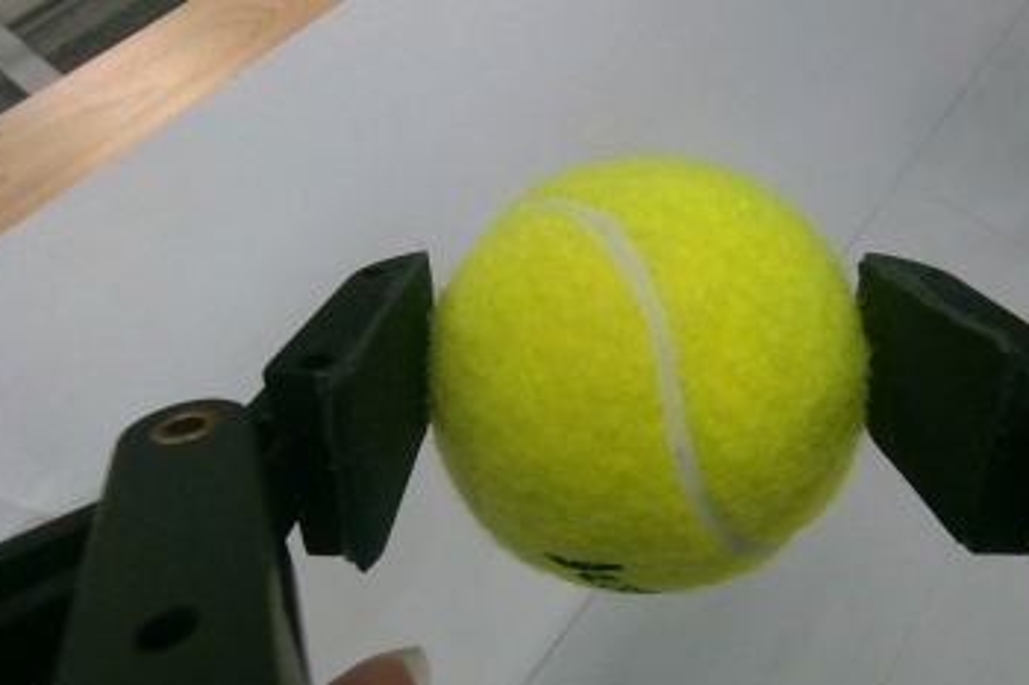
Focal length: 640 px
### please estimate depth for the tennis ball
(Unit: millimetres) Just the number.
64

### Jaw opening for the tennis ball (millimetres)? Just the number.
54

